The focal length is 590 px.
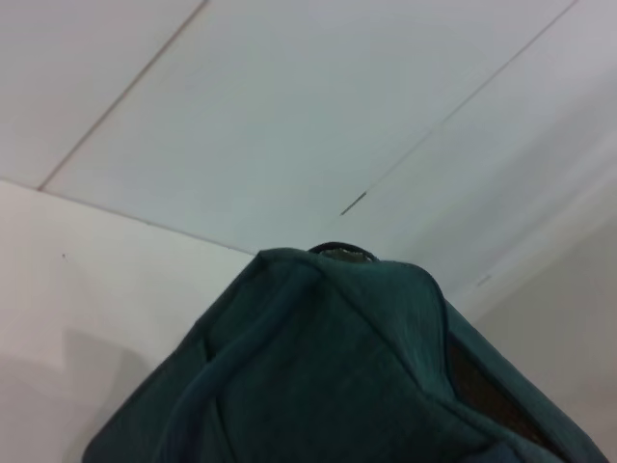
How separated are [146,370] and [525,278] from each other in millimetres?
1464

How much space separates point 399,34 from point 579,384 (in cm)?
143.7

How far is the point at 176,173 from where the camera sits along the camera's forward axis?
0.537 metres

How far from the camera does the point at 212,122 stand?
511 mm

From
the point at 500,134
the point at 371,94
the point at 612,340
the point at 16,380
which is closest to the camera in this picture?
the point at 16,380

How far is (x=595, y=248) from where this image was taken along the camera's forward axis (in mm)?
1690

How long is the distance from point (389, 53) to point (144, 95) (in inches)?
9.62

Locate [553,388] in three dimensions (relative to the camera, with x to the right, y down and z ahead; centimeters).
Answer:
(71.2, 43.6, 168.1)

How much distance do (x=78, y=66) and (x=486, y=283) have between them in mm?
1243

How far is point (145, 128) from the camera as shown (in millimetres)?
476

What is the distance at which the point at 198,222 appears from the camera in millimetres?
615

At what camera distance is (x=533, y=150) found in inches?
37.46

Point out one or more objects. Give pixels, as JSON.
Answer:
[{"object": "bag", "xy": [328, 377]}]

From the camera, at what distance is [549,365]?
1694 millimetres

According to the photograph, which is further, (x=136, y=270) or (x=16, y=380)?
(x=136, y=270)

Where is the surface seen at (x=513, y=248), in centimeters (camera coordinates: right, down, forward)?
(47.9, 3.2, 134.3)

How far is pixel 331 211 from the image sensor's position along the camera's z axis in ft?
2.450

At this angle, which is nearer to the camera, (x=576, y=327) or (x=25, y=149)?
(x=25, y=149)
